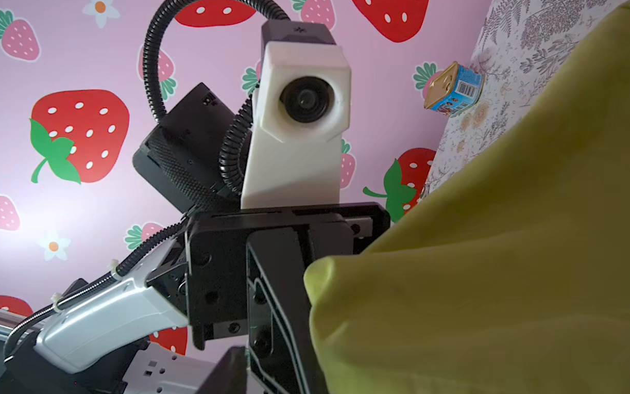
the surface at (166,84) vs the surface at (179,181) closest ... The surface at (179,181).
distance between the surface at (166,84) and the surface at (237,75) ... 13cm.
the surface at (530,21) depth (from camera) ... 43cm.
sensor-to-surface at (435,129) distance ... 68cm.
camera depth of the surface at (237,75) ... 65cm.
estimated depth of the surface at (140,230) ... 72cm.
